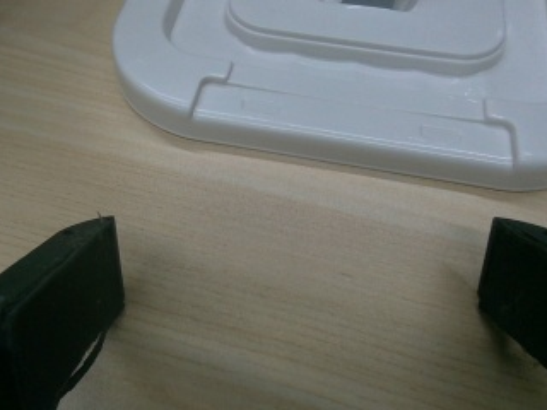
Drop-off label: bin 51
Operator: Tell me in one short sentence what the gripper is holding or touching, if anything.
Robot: The gripper doesn't appear to be holding anything; there is only bare surface between its fingers.
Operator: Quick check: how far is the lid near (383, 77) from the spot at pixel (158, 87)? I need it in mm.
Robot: 75 millimeters
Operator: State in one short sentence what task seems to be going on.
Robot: The gripper seems to be open near a white plastic object, perhaps about to pick it up or having just let it go.
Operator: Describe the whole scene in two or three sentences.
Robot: A pale, wood-grained surface fills most of the view. A white plastic object with rounded corners and raised, molded edges lies at the top, partly out of frame. Two dark gripper fingers reach in from the left and right sides.
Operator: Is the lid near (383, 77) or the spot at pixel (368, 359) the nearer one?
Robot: The spot at pixel (368, 359)
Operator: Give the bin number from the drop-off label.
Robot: Bin 51
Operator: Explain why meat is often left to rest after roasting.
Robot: Resting lets the juices settle back through the meat so that fewer run out when it is cut.
